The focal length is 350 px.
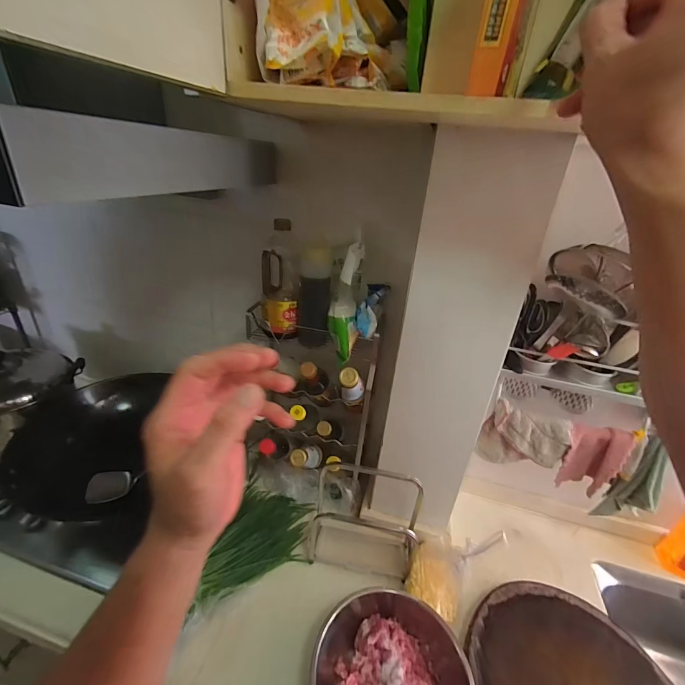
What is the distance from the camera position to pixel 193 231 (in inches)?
48.55

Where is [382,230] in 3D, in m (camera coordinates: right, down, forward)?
(0.085, -0.235, 0.741)

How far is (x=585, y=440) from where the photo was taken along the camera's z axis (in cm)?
68.7

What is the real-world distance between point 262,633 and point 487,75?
968 millimetres

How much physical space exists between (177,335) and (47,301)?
411 millimetres

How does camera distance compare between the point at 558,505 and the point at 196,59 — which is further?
the point at 558,505

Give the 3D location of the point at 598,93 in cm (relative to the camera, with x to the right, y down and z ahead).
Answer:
(15.9, -15.5, 21.9)

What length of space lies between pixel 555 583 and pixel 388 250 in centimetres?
81.6

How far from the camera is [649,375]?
24.3 cm

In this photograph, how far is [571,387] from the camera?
670 millimetres

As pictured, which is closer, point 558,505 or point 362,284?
point 362,284

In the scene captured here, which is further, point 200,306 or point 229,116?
point 200,306

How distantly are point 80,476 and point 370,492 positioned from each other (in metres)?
0.690

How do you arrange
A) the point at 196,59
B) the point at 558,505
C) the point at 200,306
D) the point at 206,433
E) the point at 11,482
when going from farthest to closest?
1. the point at 200,306
2. the point at 558,505
3. the point at 11,482
4. the point at 196,59
5. the point at 206,433

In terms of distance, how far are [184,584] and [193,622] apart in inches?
19.82

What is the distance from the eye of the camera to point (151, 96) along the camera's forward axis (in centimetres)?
68.9

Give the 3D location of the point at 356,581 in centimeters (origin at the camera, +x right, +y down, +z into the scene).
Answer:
(3.1, 53.4, 78.5)

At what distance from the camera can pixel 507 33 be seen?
0.336 metres

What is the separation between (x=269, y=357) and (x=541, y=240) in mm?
478

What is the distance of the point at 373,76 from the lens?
478 mm

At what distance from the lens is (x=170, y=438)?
22.6 centimetres

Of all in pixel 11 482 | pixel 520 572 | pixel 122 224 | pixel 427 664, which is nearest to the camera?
pixel 427 664

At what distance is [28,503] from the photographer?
28.90 inches
